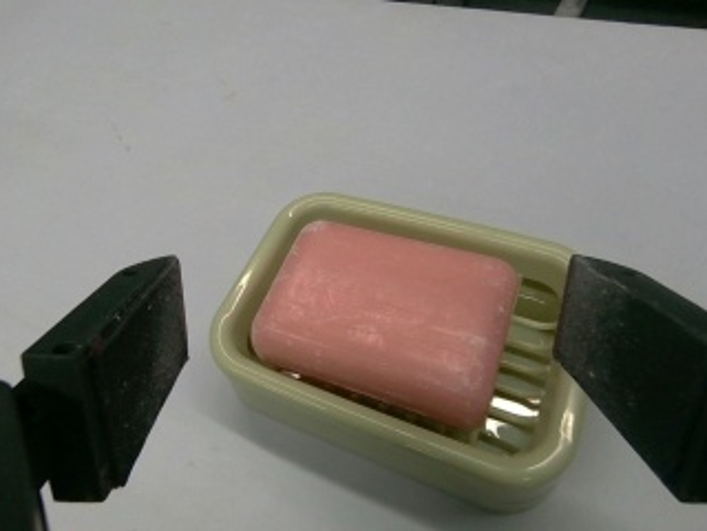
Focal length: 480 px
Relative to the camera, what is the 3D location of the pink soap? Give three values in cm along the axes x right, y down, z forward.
(1.5, 1.7, 14.7)

